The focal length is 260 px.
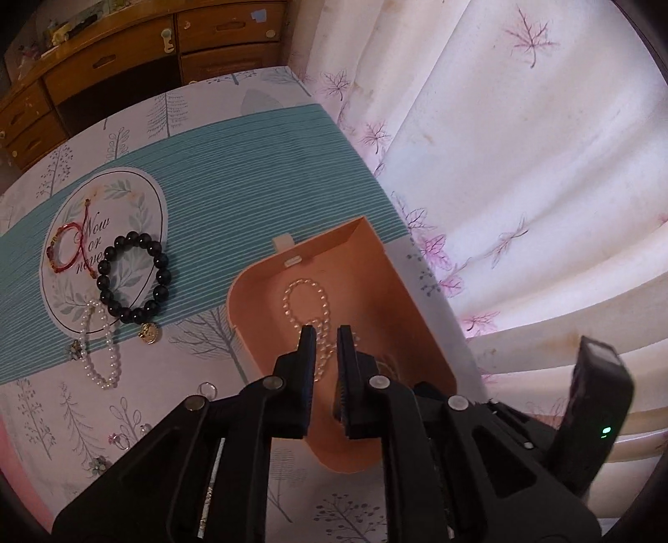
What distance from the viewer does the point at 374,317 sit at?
231mm

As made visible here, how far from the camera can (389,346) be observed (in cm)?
22.5

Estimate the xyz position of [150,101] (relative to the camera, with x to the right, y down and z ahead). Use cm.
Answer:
(-27.9, -25.4, 27.2)

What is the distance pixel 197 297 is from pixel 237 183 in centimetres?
12.5

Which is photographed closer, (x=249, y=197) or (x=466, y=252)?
(x=249, y=197)

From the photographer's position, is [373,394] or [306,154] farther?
[306,154]

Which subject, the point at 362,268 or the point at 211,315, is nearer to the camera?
the point at 211,315

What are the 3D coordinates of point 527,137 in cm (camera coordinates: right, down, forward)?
(22.5, -14.0, 19.5)

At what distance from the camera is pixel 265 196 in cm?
25.4

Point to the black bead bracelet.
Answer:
(133, 275)

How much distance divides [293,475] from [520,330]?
291 millimetres

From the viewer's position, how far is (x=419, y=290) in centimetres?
25.4

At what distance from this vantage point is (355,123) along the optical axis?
47.1 centimetres

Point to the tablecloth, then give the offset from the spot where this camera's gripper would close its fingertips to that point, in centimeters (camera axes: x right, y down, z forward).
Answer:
(234, 141), offset (-11.2, -18.0, 14.0)

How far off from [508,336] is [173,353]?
0.363 meters

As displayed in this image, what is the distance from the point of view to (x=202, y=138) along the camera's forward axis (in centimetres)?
26.5

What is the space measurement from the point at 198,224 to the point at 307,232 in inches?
4.31

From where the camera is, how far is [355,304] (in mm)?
232

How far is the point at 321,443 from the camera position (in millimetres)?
172
